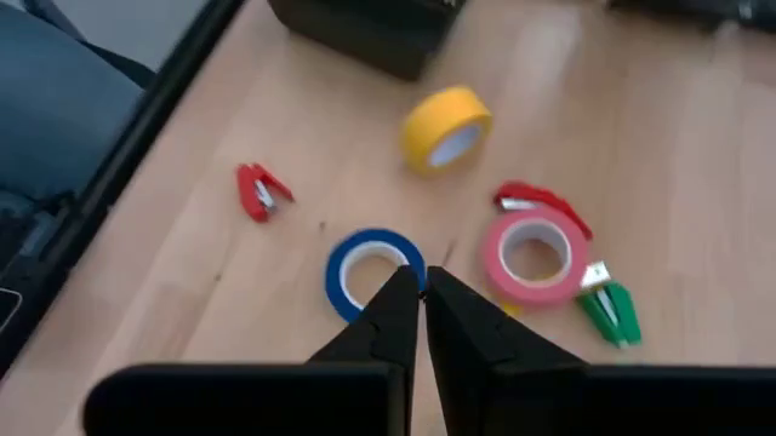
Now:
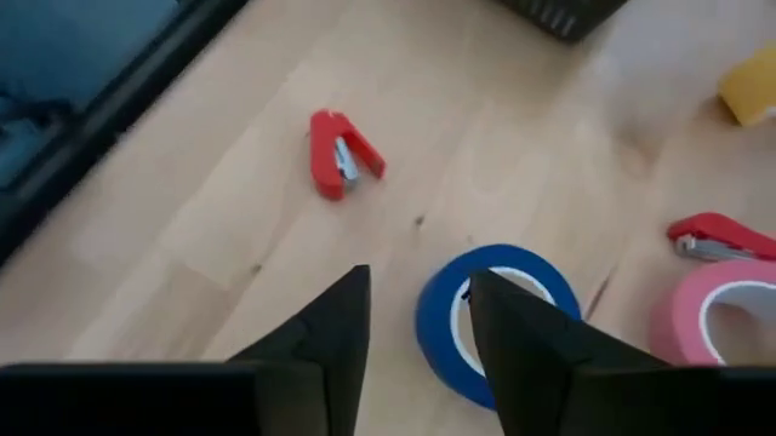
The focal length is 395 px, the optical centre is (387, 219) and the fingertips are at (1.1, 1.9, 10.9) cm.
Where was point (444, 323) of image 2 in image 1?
[339, 283]
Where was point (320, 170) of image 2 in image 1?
[248, 204]
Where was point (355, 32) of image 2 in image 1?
[262, 103]
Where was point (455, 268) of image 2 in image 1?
[342, 248]
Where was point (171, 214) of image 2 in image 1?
[155, 254]
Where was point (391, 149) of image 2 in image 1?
[298, 181]
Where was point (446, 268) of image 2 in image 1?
[338, 249]
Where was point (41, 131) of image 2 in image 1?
[55, 216]
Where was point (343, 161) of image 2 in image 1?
[263, 195]
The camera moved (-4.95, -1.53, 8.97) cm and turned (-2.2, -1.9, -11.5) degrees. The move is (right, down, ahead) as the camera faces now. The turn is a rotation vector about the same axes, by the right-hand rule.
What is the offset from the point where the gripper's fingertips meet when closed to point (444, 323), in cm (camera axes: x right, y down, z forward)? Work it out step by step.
Match in image 1: (339, 283)
Lens distortion: small
With the camera's turn undone = (339, 283) rotated by (2.2, 1.9, 11.5) degrees = (342, 258)
Disparity in x = 342 - 444 = -102 px
Pixels from centre = 342 - 387 = -45 px
Depth = (focal length · move right - pixels from centre · move ahead) / disparity = (395 · (-4.95) - (-45) · 8.97) / (-102) = (-1955.25 - (-403.65)) / (-102) = -1551.6 / (-102) = 15.2 cm
Right of the camera = (x - centre x) · depth / focal length = (444 - 387) · 15.2 / 395 = 2.2 cm
Down from the camera = (y - centre y) · depth / focal length = (323 - 219) · 15.2 / 395 = 4.0 cm
From the fingertips = (right, down, depth) - fingertips = (2.2, 4.0, 15.2) - (1.1, 1.9, 10.9) = (1.1, 2.1, 4.3) cm
Between the fingers? no
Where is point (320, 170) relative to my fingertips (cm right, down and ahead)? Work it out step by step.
Match in image 1: (248, 204)
Lens distortion: small
With the camera's turn undone = (248, 204) rotated by (2.2, 1.9, 11.5) degrees = (269, 163)
Disparity in x = 269 - 320 = -51 px
Pixels from centre = 269 - 387 = -118 px
Depth = (focal length · move right - pixels from centre · move ahead) / disparity = (395 · (-4.95) - (-118) · 8.97) / (-51) = (-1955.25 - (-1058.46)) / (-51) = -896.79 / (-51) = 17.6 cm
Right of the camera = (x - centre x) · depth / focal length = (320 - 387) · 17.6 / 395 = -3.0 cm
Down from the camera = (y - centre y) · depth / focal length = (170 - 219) · 17.6 / 395 = -2.2 cm
From the fingertips = (right, down, depth) - fingertips = (-3.0, -2.2, 17.6) - (1.1, 1.9, 10.9) = (-4.1, -4.1, 6.7) cm
Between the fingers? no
